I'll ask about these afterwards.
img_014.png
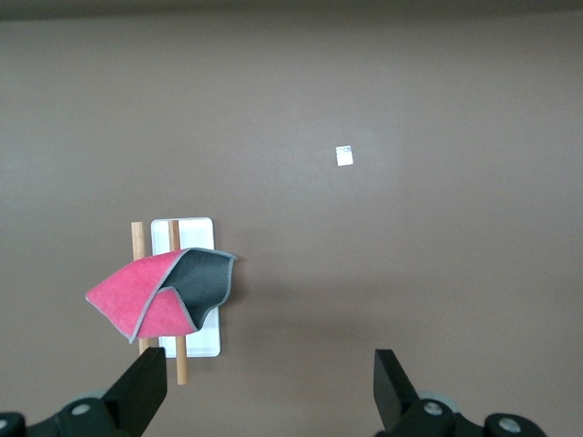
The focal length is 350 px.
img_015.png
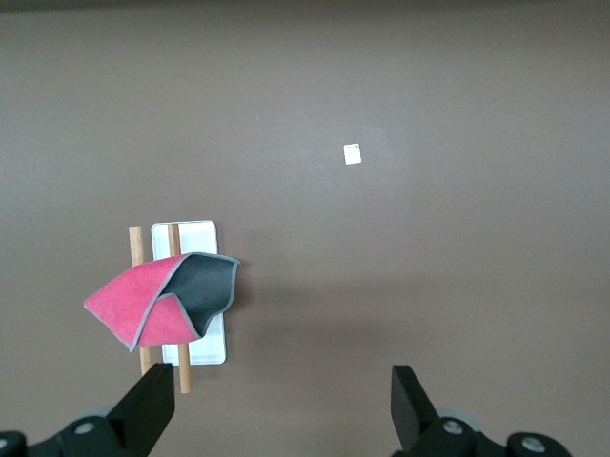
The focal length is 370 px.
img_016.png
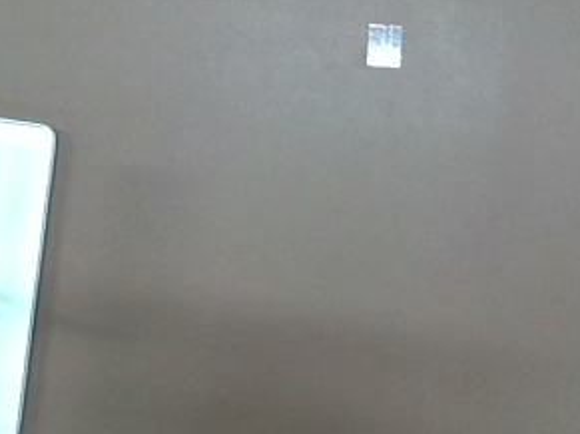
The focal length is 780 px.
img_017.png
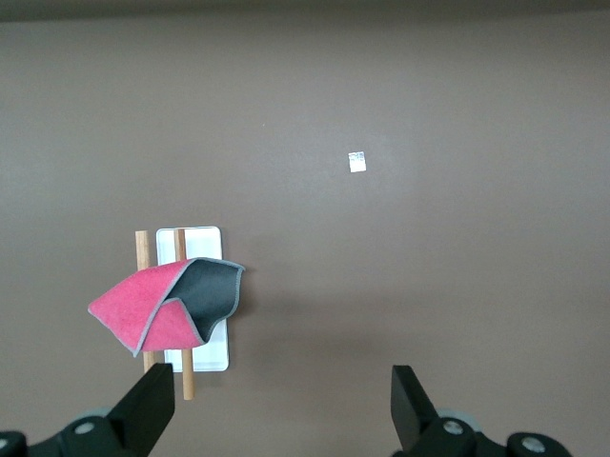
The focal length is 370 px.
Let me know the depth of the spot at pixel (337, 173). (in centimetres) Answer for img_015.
58.7 cm
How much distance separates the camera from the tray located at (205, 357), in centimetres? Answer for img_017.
61.0 cm
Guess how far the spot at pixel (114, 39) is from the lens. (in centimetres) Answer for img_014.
59.4 cm
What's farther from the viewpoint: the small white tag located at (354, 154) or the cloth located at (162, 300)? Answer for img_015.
the small white tag
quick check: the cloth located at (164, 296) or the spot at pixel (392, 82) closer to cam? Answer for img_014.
the cloth located at (164, 296)
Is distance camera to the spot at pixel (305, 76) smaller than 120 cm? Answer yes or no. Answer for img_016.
yes
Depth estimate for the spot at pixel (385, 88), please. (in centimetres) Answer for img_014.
57.8 cm
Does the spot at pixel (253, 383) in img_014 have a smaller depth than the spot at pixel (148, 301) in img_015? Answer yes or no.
no
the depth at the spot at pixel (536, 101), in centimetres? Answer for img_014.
56.8 cm
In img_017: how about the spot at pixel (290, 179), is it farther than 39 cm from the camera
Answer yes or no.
yes
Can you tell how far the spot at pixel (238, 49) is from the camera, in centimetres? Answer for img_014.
58.5 cm
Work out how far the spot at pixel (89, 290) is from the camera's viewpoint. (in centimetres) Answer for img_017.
62.0 cm
